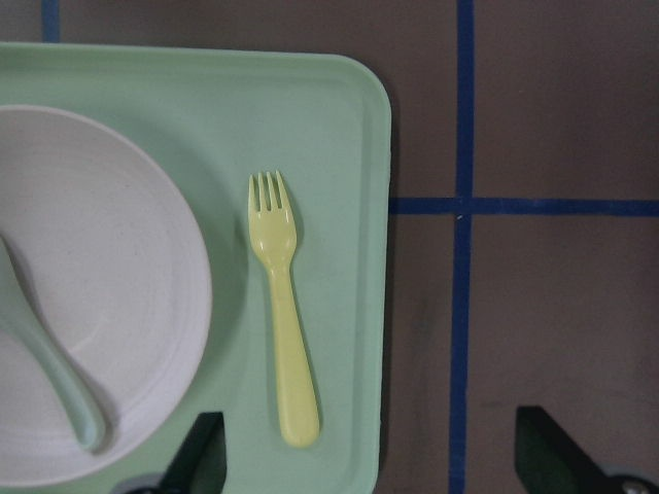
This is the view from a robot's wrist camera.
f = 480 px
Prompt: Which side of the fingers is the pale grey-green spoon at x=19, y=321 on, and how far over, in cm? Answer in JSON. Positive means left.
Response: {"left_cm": 19.1}

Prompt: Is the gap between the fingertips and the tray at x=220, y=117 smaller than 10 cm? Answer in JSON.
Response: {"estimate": false}

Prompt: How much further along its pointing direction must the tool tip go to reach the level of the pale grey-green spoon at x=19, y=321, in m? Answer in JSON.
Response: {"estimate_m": 0.110}

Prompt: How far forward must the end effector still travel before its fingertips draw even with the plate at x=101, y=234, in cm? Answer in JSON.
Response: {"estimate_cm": 11.8}

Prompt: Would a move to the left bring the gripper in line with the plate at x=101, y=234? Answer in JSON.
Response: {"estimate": true}

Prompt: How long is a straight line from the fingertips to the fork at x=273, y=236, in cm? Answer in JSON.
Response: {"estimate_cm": 13.3}

